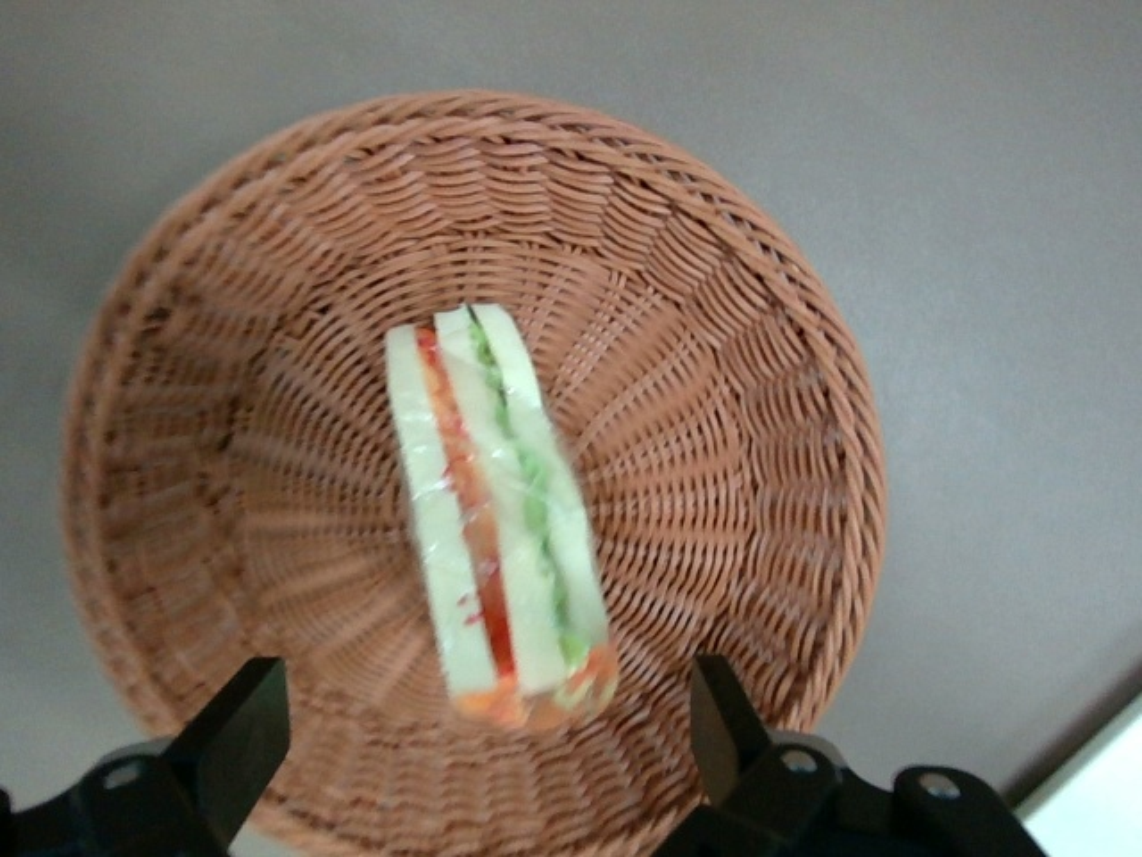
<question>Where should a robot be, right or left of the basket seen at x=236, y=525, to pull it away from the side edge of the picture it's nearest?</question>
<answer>right</answer>
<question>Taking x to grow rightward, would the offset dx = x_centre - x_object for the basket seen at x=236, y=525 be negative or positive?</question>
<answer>positive</answer>
